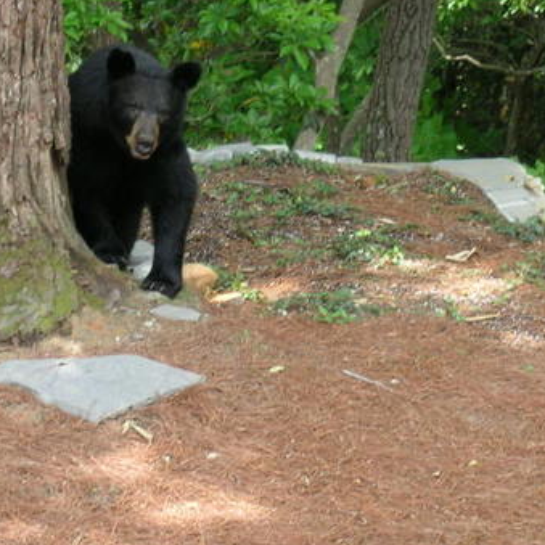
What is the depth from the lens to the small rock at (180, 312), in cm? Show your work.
Opposite edges: (153, 308), (201, 317)
Real size across the line of sight: about 22.4 cm
Size in the image = sqrt((201 - 153)^2 + (317 - 308)^2) = 49 px
Focal length: about 1290 px
Depth = focal length * real size / size in the image = 1290 * 22.4 / 49 = 589.7 cm
